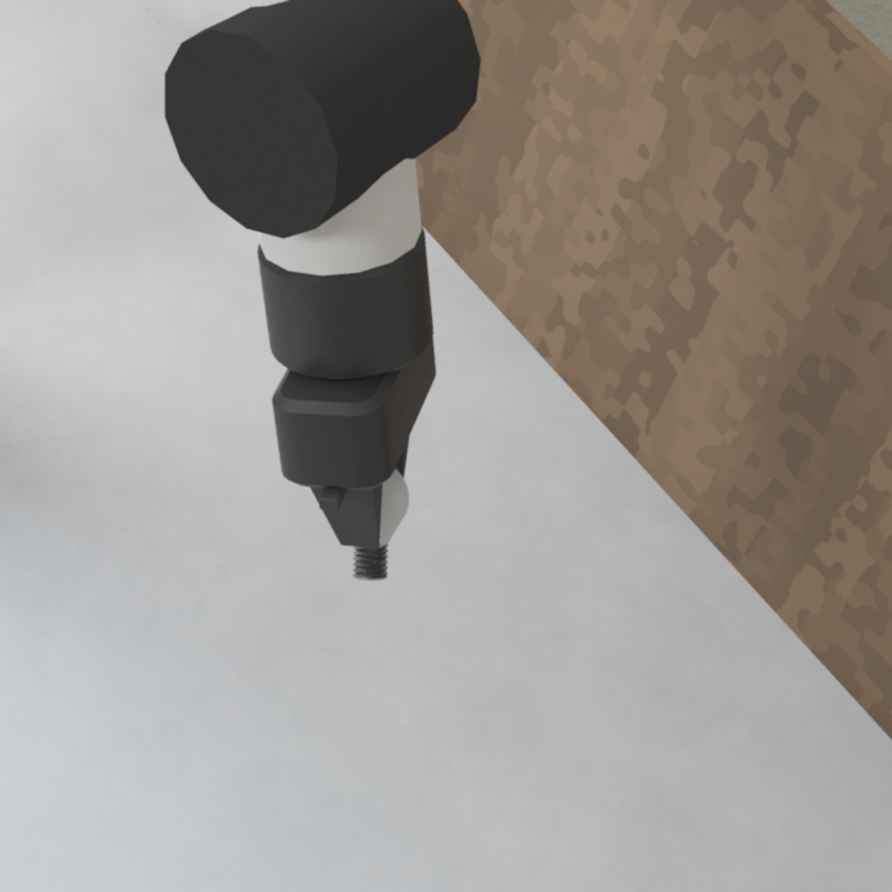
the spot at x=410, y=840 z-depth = 1.22 metres
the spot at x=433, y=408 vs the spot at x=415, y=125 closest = the spot at x=415, y=125
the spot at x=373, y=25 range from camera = 0.92 metres
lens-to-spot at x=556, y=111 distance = 1.38 metres
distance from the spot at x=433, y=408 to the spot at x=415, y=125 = 0.50 metres
